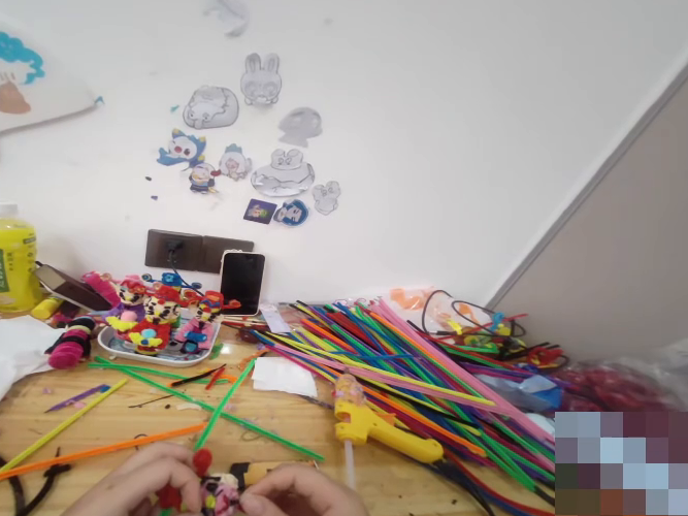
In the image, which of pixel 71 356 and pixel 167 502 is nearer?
pixel 167 502

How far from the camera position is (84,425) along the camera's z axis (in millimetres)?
247

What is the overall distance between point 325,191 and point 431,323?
0.357 metres

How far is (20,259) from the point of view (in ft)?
1.096

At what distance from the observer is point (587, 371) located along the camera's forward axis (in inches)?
21.66

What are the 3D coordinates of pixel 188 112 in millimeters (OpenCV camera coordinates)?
(-200, -252, 406)

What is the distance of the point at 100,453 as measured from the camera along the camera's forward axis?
227 millimetres

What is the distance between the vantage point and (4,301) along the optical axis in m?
0.344

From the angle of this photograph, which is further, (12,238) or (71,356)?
(12,238)

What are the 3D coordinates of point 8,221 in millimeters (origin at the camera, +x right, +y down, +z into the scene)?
(-419, -66, 323)

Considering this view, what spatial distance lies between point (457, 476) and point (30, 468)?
0.393m

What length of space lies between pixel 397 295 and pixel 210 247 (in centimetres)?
38.6

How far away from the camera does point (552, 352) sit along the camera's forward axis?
611 millimetres

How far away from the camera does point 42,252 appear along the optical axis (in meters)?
0.412

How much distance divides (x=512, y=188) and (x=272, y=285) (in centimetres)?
44.1

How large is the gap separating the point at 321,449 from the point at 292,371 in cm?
12.2

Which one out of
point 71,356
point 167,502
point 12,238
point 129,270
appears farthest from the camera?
point 129,270

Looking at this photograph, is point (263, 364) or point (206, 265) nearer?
point (263, 364)

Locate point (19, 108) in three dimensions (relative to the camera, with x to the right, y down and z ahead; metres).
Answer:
(-0.386, -0.244, 0.324)

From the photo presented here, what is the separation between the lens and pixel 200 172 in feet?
1.463

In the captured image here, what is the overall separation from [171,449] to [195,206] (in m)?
0.406

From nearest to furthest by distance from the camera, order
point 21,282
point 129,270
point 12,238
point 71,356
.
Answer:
point 71,356
point 12,238
point 21,282
point 129,270

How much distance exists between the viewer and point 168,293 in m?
0.340
